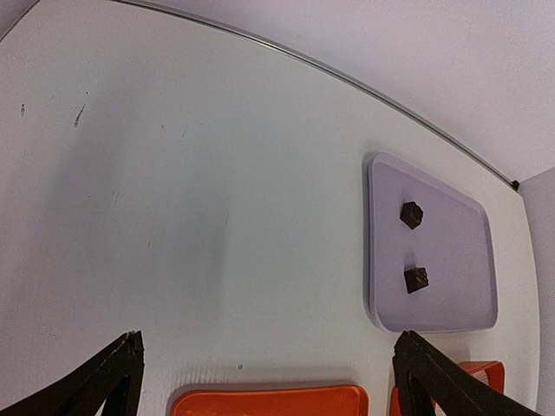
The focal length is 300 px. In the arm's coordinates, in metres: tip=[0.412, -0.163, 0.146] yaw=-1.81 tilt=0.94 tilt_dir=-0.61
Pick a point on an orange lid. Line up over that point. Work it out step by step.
Orange lid: at (342, 400)
Spot straight below the gripper: (190, 335)
Offset right in the picture: about 0.141 m
Offset up in the picture: about -0.068 m
Picture right, in the arm's axes = (cos(yaw), sin(yaw)) = (cos(-1.81), sin(-1.81)) = (-0.237, -0.972)
Picture up, in the arm's axes = (-sin(yaw), cos(yaw)) = (0.972, -0.237)
Move = offset right * picture right + offset up * picture up = 0.141 * (-0.237, -0.972) + (-0.068) * (0.972, -0.237) = (-0.100, -0.121) m
Target = tip + move = (0.412, -0.163) + (-0.100, -0.121) = (0.312, -0.284) m
Distance to move = sqrt((-0.100)^2 + (-0.121)^2) = 0.157 m
Lined up already (within 0.02 m)? 0.157 >= 0.02, so no
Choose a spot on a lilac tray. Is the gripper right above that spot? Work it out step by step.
Lilac tray: at (449, 244)
Spot straight below the gripper: (190, 335)
Offset right in the picture: about 0.351 m
Offset up in the picture: about 0.103 m
Picture right, in the arm's axes = (cos(yaw), sin(yaw)) = (cos(-1.81), sin(-1.81)) = (-0.237, -0.972)
Picture up, in the arm's axes = (-sin(yaw), cos(yaw)) = (0.972, -0.237)
Move = offset right * picture right + offset up * picture up = 0.351 * (-0.237, -0.972) + 0.103 * (0.972, -0.237) = (0.017, -0.366) m
Target = tip + move = (0.412, -0.163) + (0.017, -0.366) = (0.429, -0.529) m
Distance to move = sqrt(0.017^2 + (-0.366)^2) = 0.366 m
Lined up (within 0.02 m)? 0.366 >= 0.02, so no
